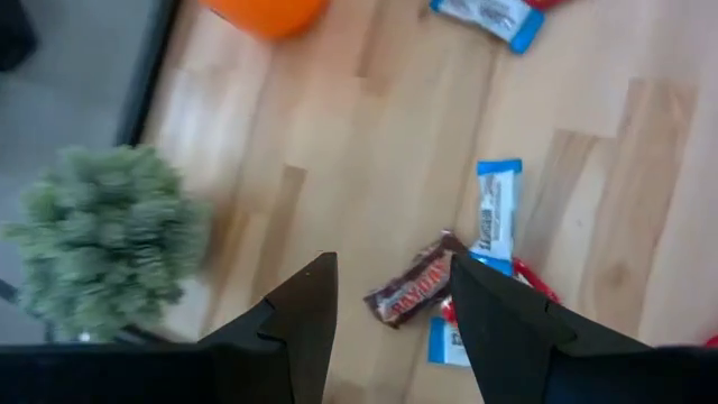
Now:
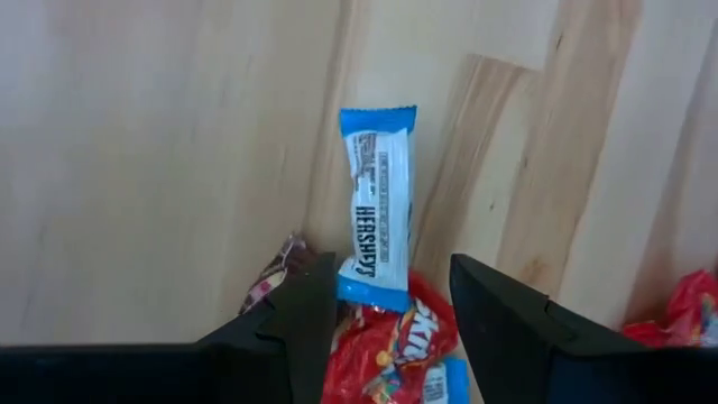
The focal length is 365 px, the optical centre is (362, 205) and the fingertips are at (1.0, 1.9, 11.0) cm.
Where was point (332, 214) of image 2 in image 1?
[470, 217]
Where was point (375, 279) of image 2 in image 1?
[491, 252]
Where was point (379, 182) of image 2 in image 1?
[495, 198]
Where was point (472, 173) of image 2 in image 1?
[563, 200]
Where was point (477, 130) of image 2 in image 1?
[566, 174]
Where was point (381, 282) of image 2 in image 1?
[495, 254]
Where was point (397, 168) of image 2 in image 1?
[506, 190]
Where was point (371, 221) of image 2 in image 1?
[490, 217]
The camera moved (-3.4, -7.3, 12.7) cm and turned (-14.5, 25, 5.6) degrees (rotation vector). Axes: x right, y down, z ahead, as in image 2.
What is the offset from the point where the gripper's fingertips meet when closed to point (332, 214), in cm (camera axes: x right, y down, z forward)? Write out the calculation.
Same point in image 1: (470, 217)
Lens distortion: small
With the camera's turn undone = (470, 217) rotated by (14.5, -25, -5.6) degrees = (303, 120)
Disparity in y = 120 - 214 = -94 px
Pixels from centre = 120 - 205 = -85 px
Depth = (focal length * move down - pixels from centre * move ahead) / disparity = (365 * (-7.3) - (-85) * 12.7) / (-94) = (-2664.5 - (-1079.5)) / (-94) = -1585 / (-94) = 16.9 cm
Right of the camera = (x - centre x) * depth / focal length = (332 - 362) * 16.9 / 365 = -1.4 cm
Down from the camera = (y - centre y) * depth / focal length = (214 - 205) * 16.9 / 365 = 0.4 cm
From the fingertips = (right, down, depth) - fingertips = (-1.4, 0.4, 16.9) - (1.0, 1.9, 11.0) = (-2.4, -1.5, 5.9) cm
Between the fingers? no
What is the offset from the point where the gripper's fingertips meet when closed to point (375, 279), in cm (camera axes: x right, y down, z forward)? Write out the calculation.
Same point in image 1: (491, 252)
Lens distortion: small
With the camera's turn undone = (491, 252) rotated by (14.5, -25, -5.6) degrees = (325, 153)
Disparity in y = 153 - 279 = -126 px
Pixels from centre = 153 - 205 = -52 px
Depth = (focal length * move down - pixels from centre * move ahead) / disparity = (365 * (-7.3) - (-52) * 12.7) / (-126) = (-2664.5 - (-660.4)) / (-126) = -2004.1 / (-126) = 15.9 cm
Right of the camera = (x - centre x) * depth / focal length = (375 - 362) * 15.9 / 365 = 0.6 cm
Down from the camera = (y - centre y) * depth / focal length = (279 - 205) * 15.9 / 365 = 3.2 cm
From the fingertips = (right, down, depth) - fingertips = (0.6, 3.2, 15.9) - (1.0, 1.9, 11.0) = (-0.4, 1.3, 4.9) cm
Between the fingers? no
